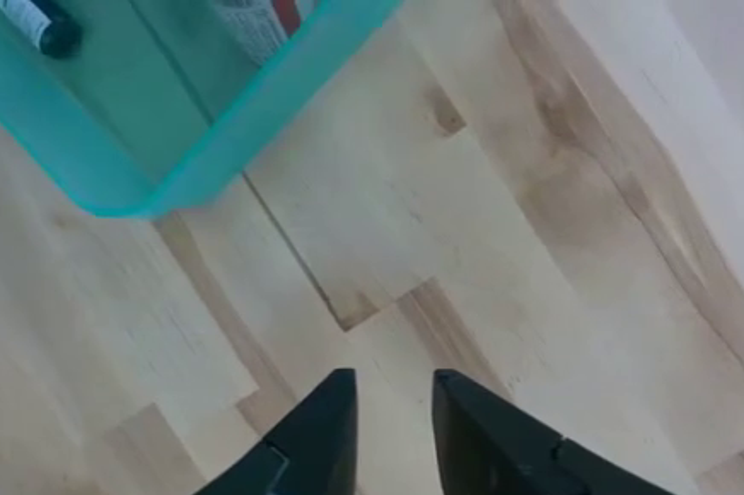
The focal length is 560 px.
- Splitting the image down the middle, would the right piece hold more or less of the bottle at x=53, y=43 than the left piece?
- Less.
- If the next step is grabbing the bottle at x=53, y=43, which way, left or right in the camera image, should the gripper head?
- Left.
